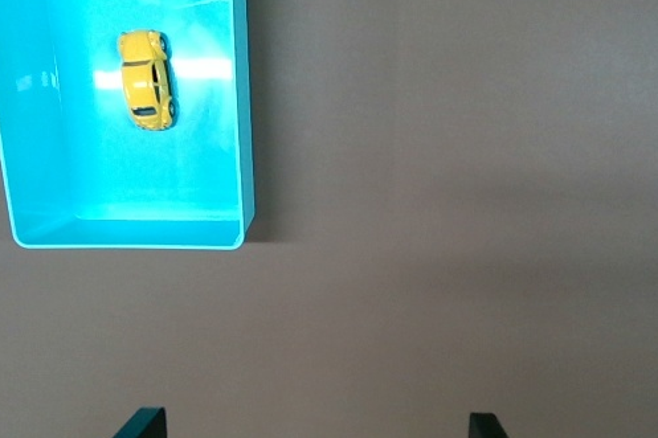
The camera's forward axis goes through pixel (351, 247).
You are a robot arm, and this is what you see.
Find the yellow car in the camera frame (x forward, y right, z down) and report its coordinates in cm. (54.5, -22.3, -21.2)
